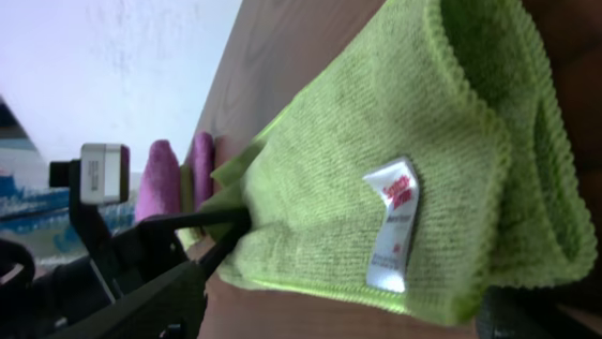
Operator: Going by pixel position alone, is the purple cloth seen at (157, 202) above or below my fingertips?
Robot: Above
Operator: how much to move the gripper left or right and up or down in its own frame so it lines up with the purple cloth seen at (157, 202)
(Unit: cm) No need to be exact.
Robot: 24cm left / 17cm down
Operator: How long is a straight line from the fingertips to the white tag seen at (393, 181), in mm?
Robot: ~37mm
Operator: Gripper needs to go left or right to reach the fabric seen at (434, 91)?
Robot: Right
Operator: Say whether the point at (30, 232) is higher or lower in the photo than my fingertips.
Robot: Higher
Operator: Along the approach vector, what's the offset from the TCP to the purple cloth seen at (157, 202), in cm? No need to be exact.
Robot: ~33cm
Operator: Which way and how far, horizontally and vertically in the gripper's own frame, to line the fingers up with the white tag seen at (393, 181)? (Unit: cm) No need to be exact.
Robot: 2cm right / 2cm up
